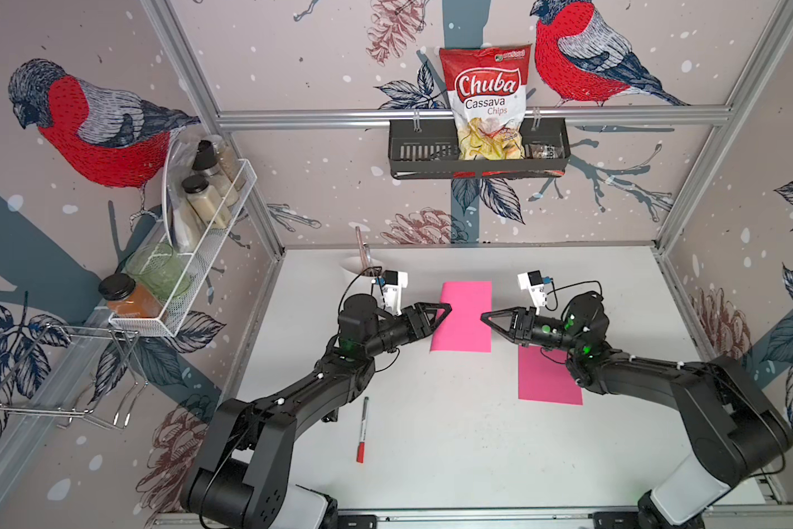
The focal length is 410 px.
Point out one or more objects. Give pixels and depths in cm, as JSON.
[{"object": "white wire shelf", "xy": [206, 183], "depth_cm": 77.3}, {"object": "chrome wire hook rack", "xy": [140, 349], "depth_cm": 75.5}, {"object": "pink pen in cup", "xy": [363, 249], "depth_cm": 105.5}, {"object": "orange spice jar", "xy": [124, 296], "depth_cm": 59.9}, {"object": "black wire basket", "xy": [416, 145], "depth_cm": 96.4}, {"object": "beige spice bottle black cap", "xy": [206, 201], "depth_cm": 77.3}]
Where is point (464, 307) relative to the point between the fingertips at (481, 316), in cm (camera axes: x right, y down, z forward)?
-3.3, -1.8, 1.0
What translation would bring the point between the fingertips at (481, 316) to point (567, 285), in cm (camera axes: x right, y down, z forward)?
16.5, -6.1, -2.2
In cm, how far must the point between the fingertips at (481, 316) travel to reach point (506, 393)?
23.5
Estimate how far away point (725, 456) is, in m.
0.461
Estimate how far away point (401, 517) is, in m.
0.780
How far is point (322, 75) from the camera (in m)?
0.899
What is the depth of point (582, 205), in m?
1.199
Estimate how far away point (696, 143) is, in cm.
104.8
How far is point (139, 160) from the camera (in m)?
0.758
